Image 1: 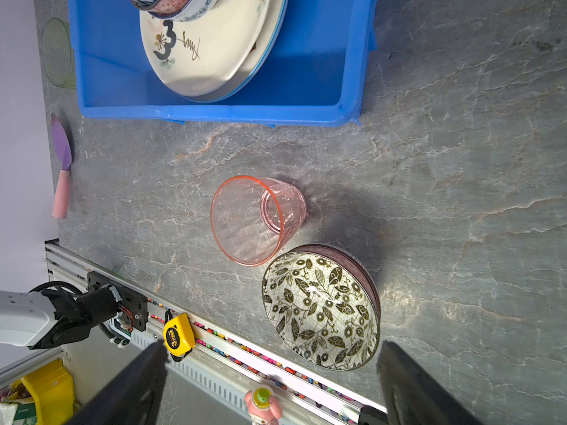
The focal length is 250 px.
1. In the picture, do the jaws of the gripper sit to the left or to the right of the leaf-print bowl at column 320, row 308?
left
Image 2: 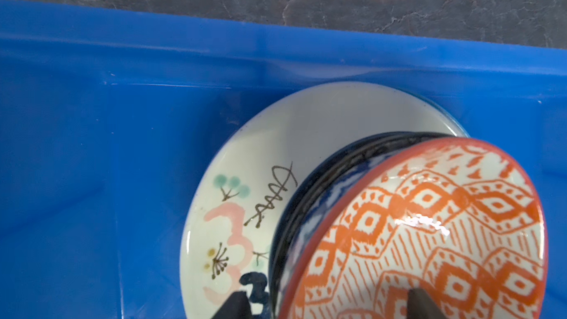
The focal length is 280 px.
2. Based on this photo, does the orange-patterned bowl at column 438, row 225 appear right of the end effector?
Yep.
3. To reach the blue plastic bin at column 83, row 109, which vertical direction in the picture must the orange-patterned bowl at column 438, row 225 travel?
up
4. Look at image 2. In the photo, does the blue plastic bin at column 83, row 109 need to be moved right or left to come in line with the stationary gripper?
right
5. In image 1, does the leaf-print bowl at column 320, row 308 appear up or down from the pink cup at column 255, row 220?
down
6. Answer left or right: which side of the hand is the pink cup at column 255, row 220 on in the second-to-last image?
left
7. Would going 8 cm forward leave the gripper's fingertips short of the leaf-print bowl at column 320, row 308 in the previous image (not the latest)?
Yep.
